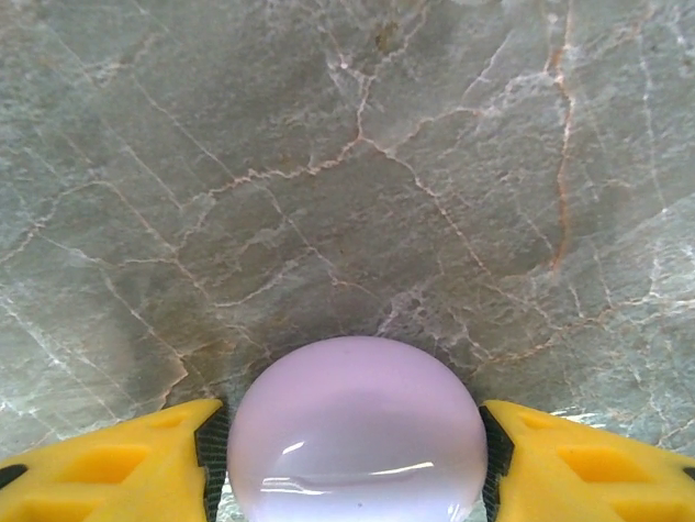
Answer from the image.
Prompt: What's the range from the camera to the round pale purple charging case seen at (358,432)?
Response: Somewhere near 7.9 centimeters.

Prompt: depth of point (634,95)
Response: It's 6.8 centimeters away.

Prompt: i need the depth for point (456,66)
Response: Approximately 6.6 centimeters.

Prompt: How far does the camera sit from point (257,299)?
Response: The depth is 8.3 centimeters.

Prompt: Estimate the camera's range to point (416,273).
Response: About 8.0 centimeters.

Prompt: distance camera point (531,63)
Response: Its depth is about 6.6 centimeters.

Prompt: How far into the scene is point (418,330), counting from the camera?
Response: 8.5 centimeters, roughly.

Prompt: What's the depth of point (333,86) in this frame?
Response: The camera is 6.7 centimeters from point (333,86).

